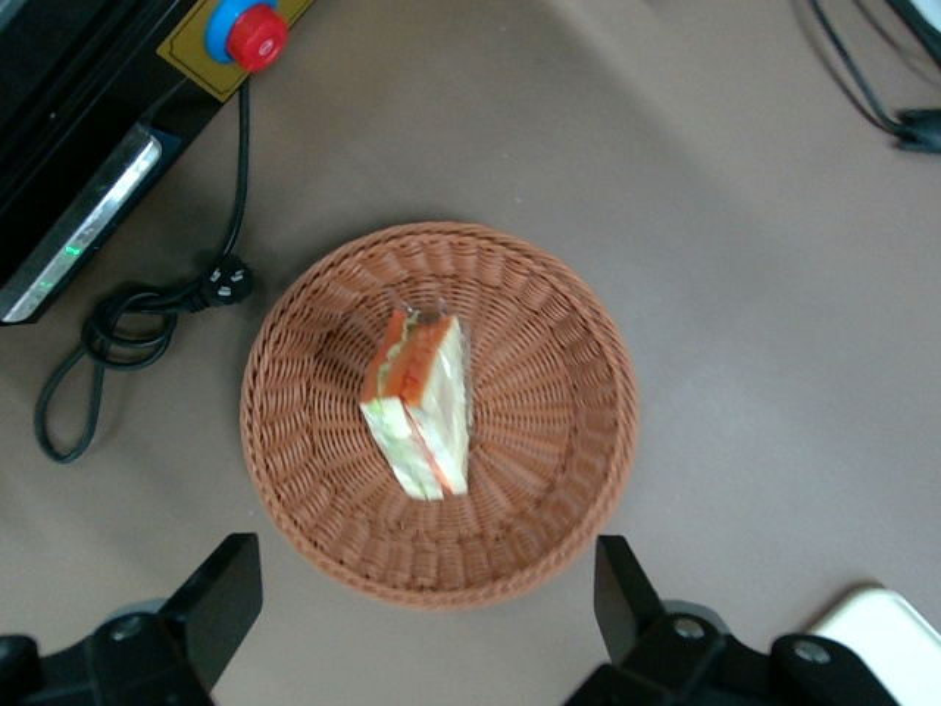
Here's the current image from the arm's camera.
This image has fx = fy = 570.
Slicing the image top to bottom at a point between the red button at pixel (255, 34) and the sandwich, would the sandwich be in the left or right half?
right
A gripper heading camera-left to come level with the red button at pixel (255, 34) halts here. Which error is this, stopped short or overshot?
stopped short
